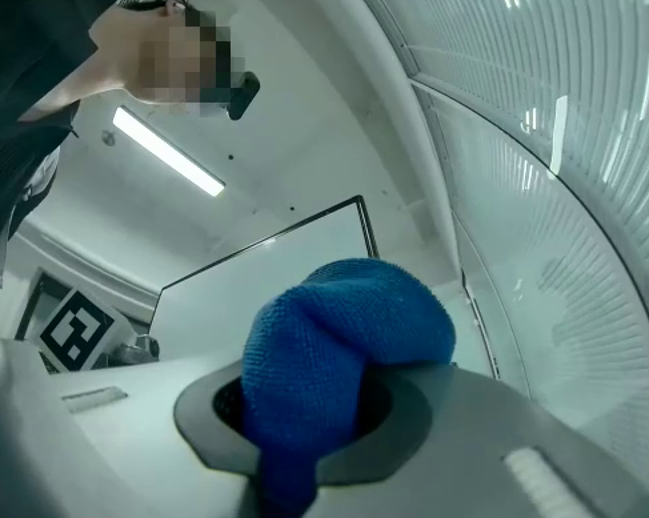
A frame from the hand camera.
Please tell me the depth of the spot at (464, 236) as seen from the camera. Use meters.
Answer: 1.389 m
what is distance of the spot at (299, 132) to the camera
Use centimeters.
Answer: 169.0 cm
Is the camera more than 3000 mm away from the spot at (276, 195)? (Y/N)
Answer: N
